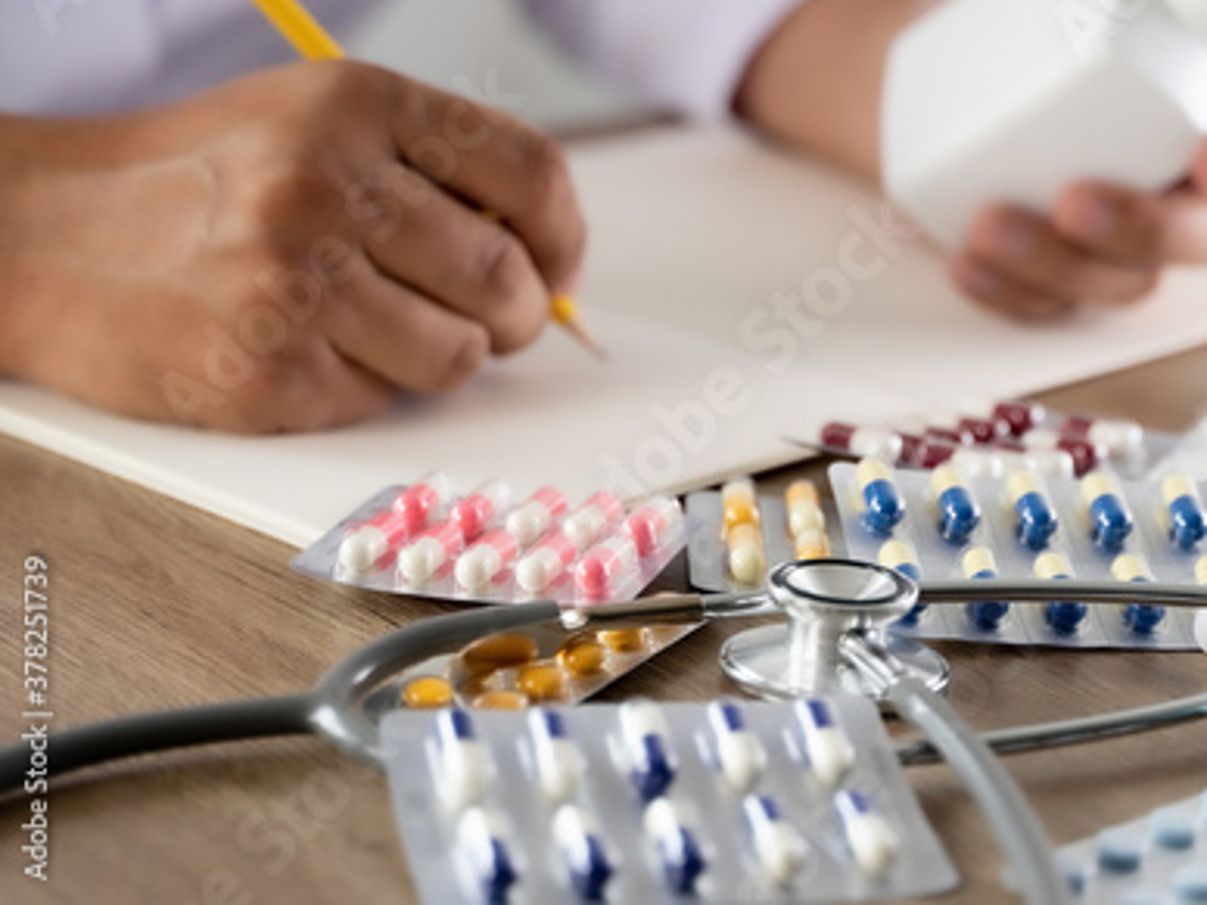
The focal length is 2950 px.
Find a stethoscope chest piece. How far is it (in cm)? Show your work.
Position in the image: (825, 629)
Opposite edges: (720, 657), (913, 607)
Apparent span = √((913 - 720)² + (657 - 607)²) = 199 px
Actual span ≈ 3.8 cm
Distance = focal length × actual span / apparent span = 2950 × 3.8 / 199 = 56.3 cm
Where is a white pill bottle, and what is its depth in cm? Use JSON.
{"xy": [1093, 57], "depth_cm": 75.1}
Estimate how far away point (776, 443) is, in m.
0.70
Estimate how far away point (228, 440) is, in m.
0.69
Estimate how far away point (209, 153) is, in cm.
70.2
